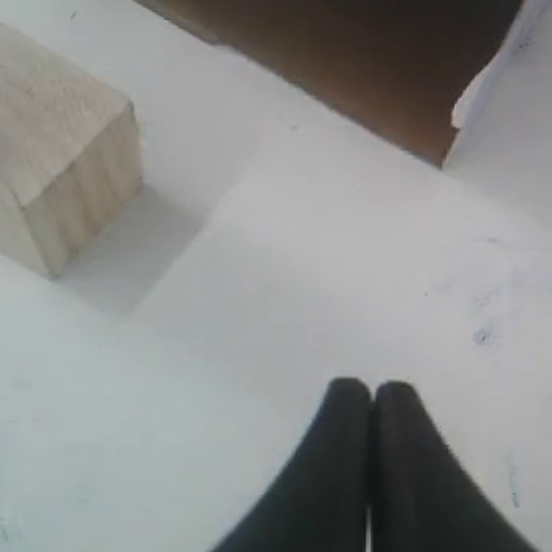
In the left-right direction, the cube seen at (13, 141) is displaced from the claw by 13.2 cm left.
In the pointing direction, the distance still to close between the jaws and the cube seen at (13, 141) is 17.6 cm.
